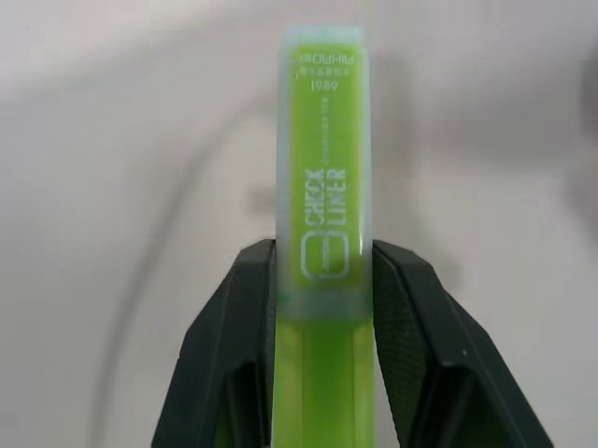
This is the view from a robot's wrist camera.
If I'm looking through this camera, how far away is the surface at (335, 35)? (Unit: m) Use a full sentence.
The camera is separated from the surface at (335, 35) by 0.100 m.
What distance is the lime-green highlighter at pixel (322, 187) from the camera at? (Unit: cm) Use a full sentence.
Relative to the camera, the lime-green highlighter at pixel (322, 187) sits at a depth of 9.4 cm.
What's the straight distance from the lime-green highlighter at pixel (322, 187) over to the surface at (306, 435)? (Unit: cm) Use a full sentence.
The lime-green highlighter at pixel (322, 187) and the surface at (306, 435) sit about 6.2 cm from each other.
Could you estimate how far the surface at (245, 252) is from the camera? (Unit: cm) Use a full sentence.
The surface at (245, 252) appears at a camera distance of 8.8 cm.
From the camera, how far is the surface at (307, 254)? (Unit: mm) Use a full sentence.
From where the picture was taken, the surface at (307, 254) is about 91 mm away.
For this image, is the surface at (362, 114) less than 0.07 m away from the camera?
no
